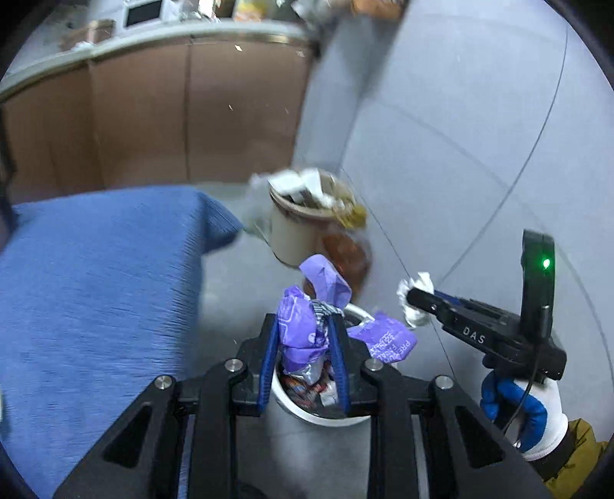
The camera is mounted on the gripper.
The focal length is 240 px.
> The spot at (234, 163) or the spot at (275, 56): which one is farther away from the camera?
spot at (234, 163)
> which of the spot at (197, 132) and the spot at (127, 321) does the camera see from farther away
spot at (197, 132)
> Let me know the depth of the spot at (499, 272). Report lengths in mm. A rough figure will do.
273
